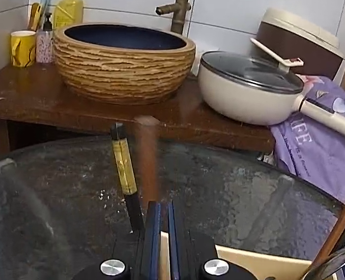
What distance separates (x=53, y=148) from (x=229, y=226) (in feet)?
1.078

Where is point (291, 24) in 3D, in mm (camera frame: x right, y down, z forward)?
(361, -347, 810)

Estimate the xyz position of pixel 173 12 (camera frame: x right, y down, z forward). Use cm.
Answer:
(0.5, -39.8, 88.0)

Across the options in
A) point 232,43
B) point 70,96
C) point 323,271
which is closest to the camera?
point 323,271

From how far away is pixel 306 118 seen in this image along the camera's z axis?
713 millimetres

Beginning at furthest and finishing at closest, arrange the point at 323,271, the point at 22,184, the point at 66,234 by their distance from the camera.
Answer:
the point at 22,184 → the point at 66,234 → the point at 323,271

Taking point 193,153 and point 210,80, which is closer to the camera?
point 193,153

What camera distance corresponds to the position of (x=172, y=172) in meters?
0.519

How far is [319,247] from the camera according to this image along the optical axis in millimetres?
404

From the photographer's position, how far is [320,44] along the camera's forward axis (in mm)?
816

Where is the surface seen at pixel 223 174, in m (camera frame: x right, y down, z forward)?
(0.093, 0.062, 0.543)

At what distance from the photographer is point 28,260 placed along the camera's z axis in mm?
308

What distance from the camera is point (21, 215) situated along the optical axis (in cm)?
36.5

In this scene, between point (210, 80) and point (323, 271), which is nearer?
point (323, 271)

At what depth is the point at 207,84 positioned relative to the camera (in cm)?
72.2

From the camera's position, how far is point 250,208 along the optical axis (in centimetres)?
46.6

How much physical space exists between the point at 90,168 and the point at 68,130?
211mm

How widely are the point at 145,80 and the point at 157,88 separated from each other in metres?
0.046

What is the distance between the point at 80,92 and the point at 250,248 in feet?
1.758

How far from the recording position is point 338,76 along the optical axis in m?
1.118

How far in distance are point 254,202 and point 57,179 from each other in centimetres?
32.0

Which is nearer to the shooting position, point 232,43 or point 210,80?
point 210,80

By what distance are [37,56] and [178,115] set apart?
51.9cm
